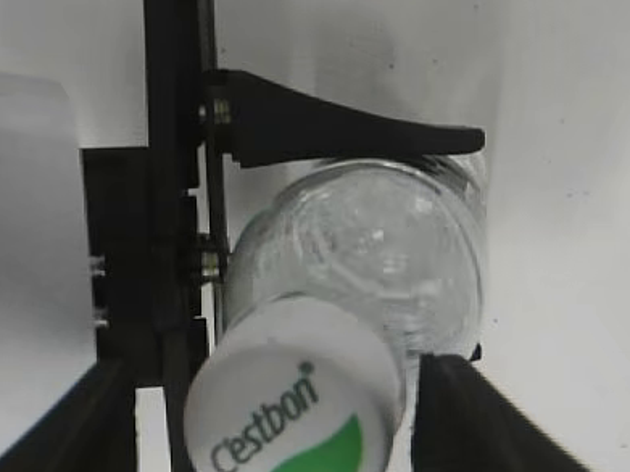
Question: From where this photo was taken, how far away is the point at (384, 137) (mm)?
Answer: around 196 millimetres

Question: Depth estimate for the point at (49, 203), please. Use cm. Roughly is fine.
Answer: around 12 centimetres

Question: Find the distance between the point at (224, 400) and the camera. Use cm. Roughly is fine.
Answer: around 11 centimetres

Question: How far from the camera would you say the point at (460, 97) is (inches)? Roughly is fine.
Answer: around 11 inches

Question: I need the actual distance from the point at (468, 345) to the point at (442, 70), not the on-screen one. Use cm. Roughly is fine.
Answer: around 12 centimetres

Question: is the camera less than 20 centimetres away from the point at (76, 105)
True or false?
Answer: false

